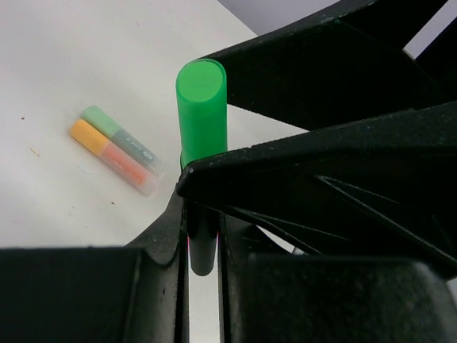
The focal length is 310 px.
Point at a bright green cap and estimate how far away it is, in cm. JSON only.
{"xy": [94, 116], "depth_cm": 36.6}
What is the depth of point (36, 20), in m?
0.43
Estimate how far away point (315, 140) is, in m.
0.08
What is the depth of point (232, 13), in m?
0.80
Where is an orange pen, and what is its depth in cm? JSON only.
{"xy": [82, 132], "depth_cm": 35.0}
